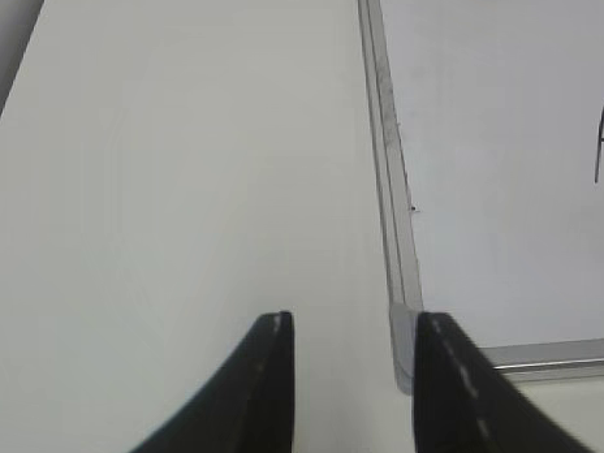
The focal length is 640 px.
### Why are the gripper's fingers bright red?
They aren't red; they're black.

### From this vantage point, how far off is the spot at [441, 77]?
The camera sees the spot at [441, 77] at a depth of 0.483 m.

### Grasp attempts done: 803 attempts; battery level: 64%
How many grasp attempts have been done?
803 grasp attempts have been done.

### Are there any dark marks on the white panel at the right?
Yes, there is a dark mark near the right edge of the photo.

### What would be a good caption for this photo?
Two black gripper fingers over a pale surface beside a white panel with a grey frame.

